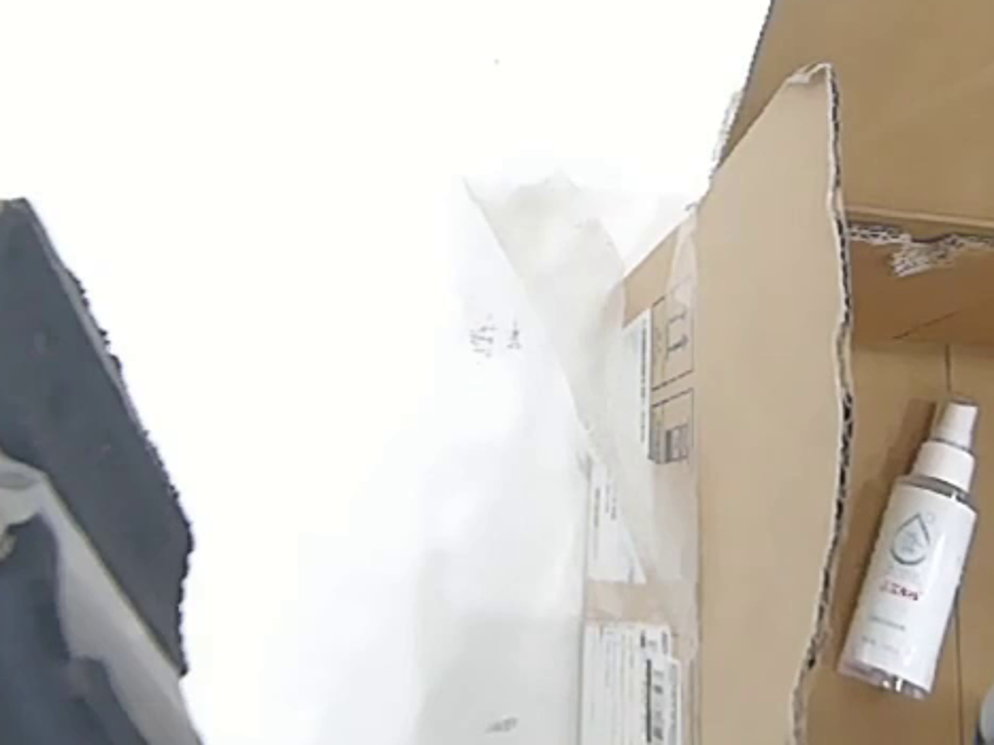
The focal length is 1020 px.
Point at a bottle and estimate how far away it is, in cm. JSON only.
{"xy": [920, 556], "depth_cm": 45.6}
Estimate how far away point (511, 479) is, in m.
0.460
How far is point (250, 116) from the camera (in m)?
0.479
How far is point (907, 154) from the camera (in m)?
0.339
